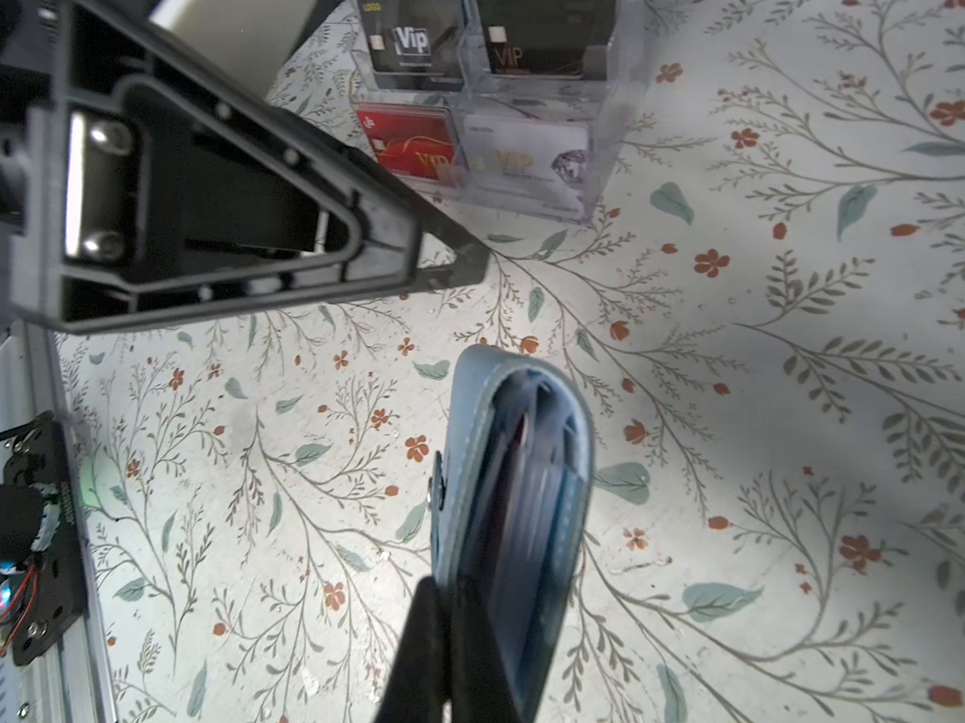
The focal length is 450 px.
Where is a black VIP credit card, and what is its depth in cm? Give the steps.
Location: (546, 16)
Opposite edges: (484, 34), (615, 22)
Apparent span = √((615 − 484)² + (34 − 22)²) = 132 px
True span ≈ 8.1 cm
Depth = focal length × true span / apparent span = 450 × 8.1 / 132 = 27.6 cm
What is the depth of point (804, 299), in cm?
22.8
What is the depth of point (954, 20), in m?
0.246
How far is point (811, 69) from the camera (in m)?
0.268
